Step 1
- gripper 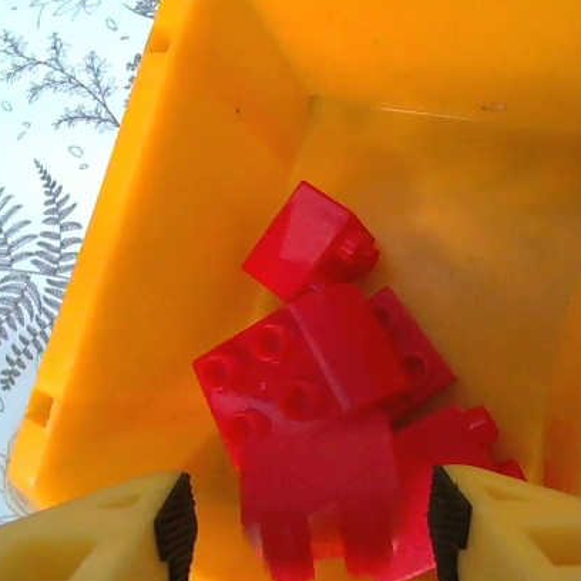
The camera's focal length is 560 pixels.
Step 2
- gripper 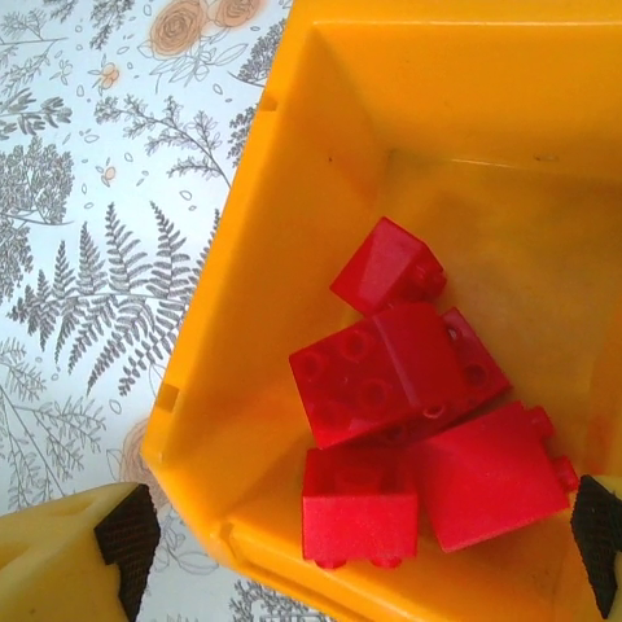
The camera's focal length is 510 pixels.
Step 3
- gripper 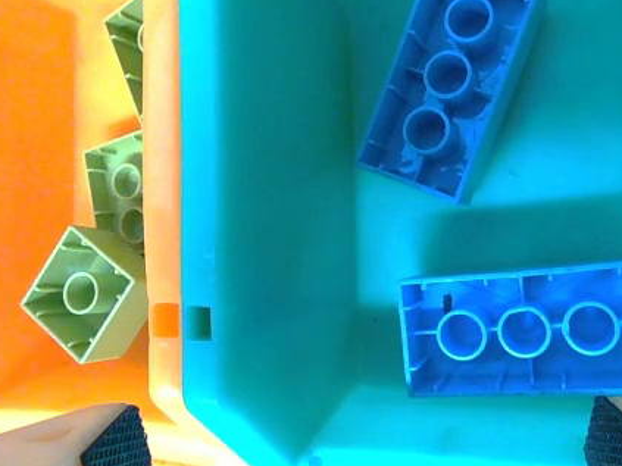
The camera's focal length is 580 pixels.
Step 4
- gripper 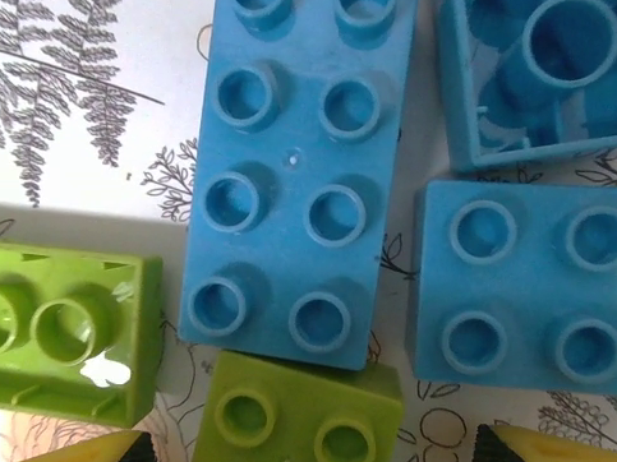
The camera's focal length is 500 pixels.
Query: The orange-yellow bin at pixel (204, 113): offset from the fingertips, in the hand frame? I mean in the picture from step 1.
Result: left by 2.7 centimetres; up by 5.1 centimetres; forward by 7.9 centimetres
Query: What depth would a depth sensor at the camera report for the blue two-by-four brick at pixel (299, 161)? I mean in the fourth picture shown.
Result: 7.8 centimetres
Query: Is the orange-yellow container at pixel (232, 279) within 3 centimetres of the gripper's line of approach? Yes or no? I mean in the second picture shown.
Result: no
